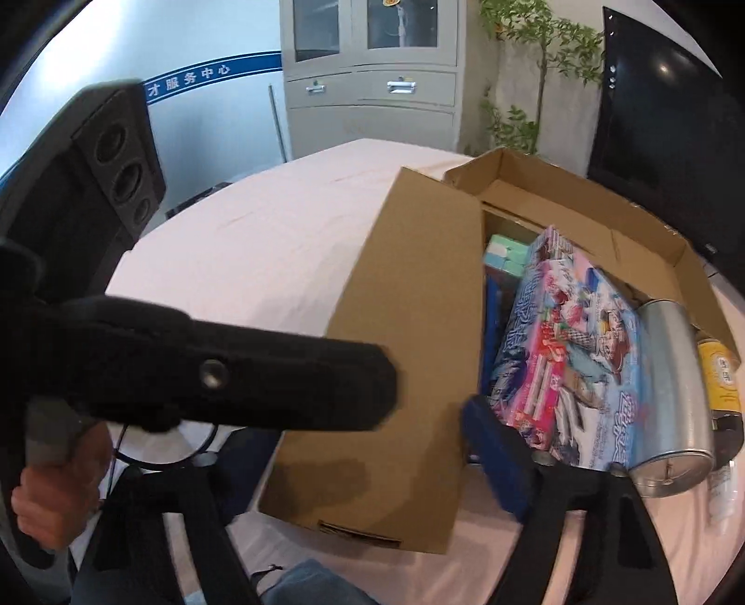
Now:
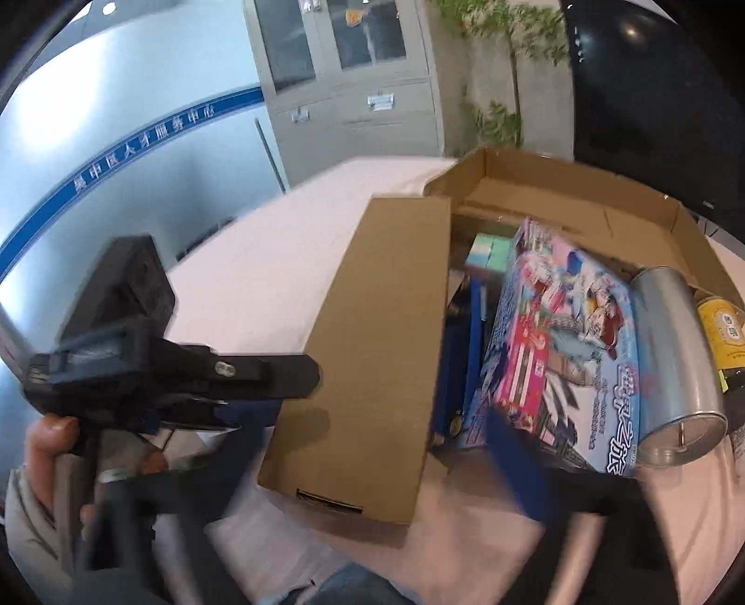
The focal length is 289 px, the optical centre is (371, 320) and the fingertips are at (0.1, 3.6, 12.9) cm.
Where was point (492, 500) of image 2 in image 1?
[492, 519]
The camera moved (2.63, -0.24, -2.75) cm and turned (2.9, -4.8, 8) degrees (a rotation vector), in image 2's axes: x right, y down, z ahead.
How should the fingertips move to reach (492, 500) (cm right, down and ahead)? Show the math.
In image 1: (492, 519)
Lens distortion: too large to triangulate
Depth by eye ~ 17.3 cm
Right of the camera ~ 9.2 cm
Down from the camera ~ 13.7 cm
Offset = (right, down, depth) - fingertips = (9.2, 13.7, 17.3) - (0.1, 3.6, 12.9) = (9.1, 10.1, 4.4) cm
Would closing now pinch that exact spot? no
